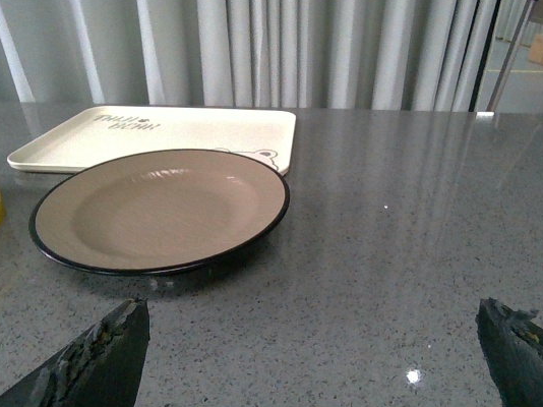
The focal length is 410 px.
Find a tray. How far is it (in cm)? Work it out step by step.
Pixel: (105, 132)
Endpoints: (36, 139), (292, 140)
Apparent size = sqrt((292 - 36)**2 + (140 - 139)**2) = 256 px
Physical size ~ 38.2 cm
Depth = focal length * physical size / apparent size = 410 * 38.2 / 256 = 61.2 cm
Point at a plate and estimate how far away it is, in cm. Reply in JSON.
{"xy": [164, 213], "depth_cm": 39.4}
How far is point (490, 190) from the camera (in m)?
0.485
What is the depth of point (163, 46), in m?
0.749
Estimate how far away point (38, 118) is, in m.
0.738
